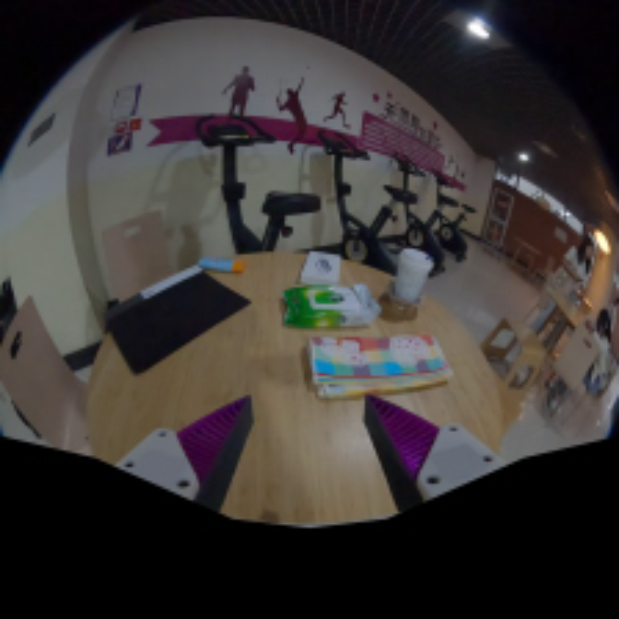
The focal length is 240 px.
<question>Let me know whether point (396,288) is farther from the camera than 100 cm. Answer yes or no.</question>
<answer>no</answer>
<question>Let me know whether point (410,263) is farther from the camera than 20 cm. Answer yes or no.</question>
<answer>yes</answer>
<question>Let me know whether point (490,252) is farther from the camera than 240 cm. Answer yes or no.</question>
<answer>yes</answer>
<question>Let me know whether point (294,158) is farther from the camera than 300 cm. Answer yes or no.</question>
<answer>no</answer>
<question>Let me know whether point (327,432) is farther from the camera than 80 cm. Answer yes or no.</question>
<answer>no</answer>
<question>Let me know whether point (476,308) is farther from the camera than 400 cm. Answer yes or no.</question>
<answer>no</answer>
